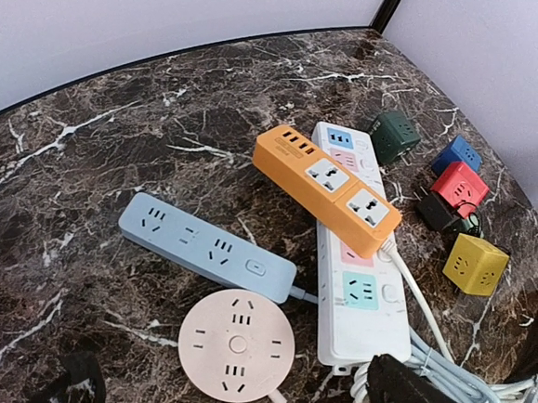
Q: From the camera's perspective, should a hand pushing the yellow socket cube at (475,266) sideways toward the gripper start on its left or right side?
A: right
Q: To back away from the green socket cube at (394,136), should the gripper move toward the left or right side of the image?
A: left
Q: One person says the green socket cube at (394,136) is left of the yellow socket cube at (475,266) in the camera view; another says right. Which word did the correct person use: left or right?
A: left
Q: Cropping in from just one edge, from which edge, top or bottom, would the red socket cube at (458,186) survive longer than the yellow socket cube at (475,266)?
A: bottom
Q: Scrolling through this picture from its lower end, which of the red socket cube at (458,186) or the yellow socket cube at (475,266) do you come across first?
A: the yellow socket cube
